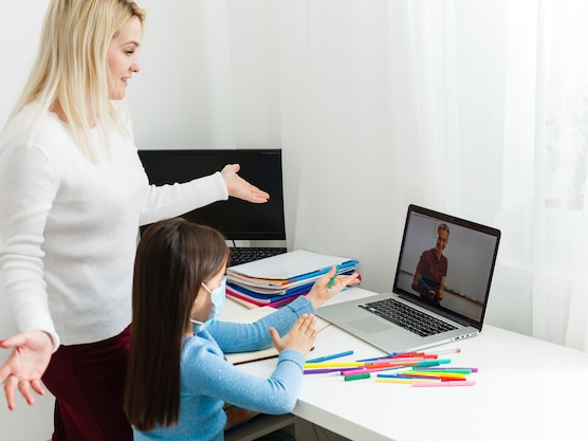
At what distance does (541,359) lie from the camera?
1.47 meters

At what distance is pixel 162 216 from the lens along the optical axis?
1671 mm

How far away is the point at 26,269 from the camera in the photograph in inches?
49.5

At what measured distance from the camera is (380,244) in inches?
78.4

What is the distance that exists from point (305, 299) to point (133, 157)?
0.49 m

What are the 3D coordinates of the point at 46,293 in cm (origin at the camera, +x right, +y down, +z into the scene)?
(-44, 13, 131)

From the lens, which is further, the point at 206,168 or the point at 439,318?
the point at 206,168

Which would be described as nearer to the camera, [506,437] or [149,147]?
[506,437]

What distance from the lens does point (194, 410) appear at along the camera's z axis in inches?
53.6

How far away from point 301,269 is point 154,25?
3.06 feet

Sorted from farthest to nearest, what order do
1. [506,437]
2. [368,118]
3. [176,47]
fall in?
[176,47]
[368,118]
[506,437]

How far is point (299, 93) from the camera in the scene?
2111 millimetres

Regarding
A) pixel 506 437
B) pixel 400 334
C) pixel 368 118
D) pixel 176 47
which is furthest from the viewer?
pixel 176 47

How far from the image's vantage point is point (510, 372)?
4.66 ft

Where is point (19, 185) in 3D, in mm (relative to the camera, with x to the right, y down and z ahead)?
(-468, -60, 1261)

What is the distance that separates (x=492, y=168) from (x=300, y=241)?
27.7 inches

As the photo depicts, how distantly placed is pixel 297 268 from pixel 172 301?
2.31 feet

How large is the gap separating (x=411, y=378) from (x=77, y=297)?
66 cm

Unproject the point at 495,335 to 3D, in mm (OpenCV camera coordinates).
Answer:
(439, 251, 1603)

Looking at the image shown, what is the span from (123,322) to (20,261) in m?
0.30

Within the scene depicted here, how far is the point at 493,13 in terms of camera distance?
1.61 metres

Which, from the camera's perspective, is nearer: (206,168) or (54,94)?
(54,94)

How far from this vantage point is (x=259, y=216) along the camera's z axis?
226 cm
